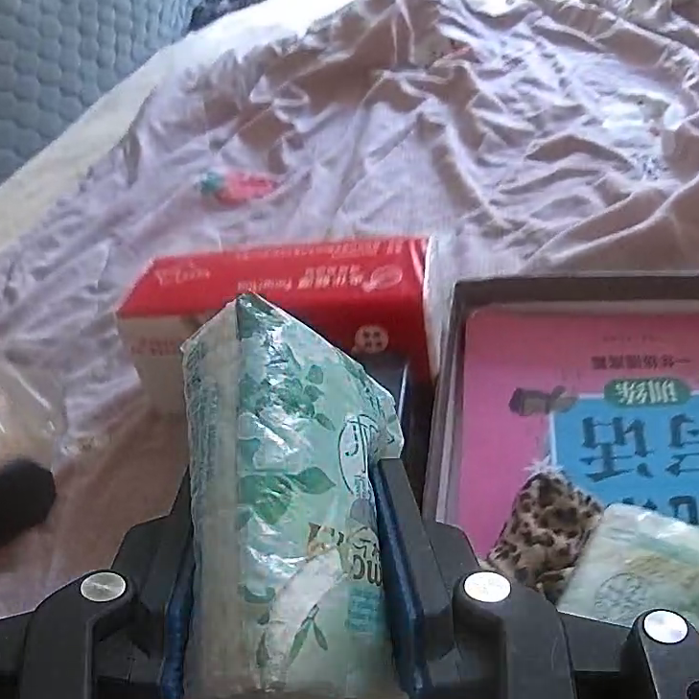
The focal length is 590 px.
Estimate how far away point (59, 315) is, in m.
0.480
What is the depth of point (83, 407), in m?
0.389
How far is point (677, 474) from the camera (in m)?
0.244
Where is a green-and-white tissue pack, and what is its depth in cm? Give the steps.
Position in the image: (289, 424)
Edge pixels: (193, 512), (375, 512)
Span in pixels = 375 − 193 = 182 px
True span ≈ 2.9 cm
Distance from the camera = focal length × true span / span in pixels = 590 × 2.9 / 182 = 9.4 cm
